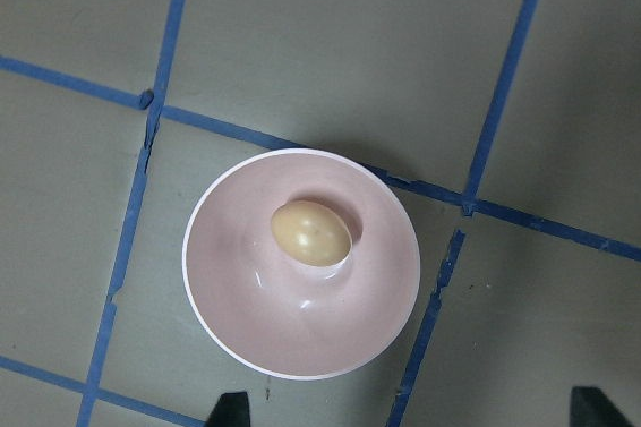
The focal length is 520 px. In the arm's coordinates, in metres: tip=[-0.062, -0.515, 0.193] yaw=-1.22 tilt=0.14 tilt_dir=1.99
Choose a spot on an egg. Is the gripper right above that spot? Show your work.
Egg: pixel (308, 230)
Going straight down, the gripper lands at: (424, 266)
Offset right in the image ~ -0.074 m
Offset up in the image ~ 0.027 m
Image right, in the arm's axes = (cos(yaw), sin(yaw)) = (cos(-1.22), sin(-1.22)) = (0.344, -0.939)
Image up, in the arm's axes = (-sin(yaw), cos(yaw)) = (0.939, 0.344)
Move = offset right * image right + offset up * image up = -0.074 * (0.344, -0.939) + 0.027 * (0.939, 0.344) = (0.000, 0.079) m
Target = tip + move = (-0.062, -0.515) + (0.000, 0.079) = (-0.062, -0.436) m
Distance to move = sqrt(0.000**2 + 0.079**2) = 0.079 m
Lined up (within 0.02 m)? 0.079 >= 0.02, so no
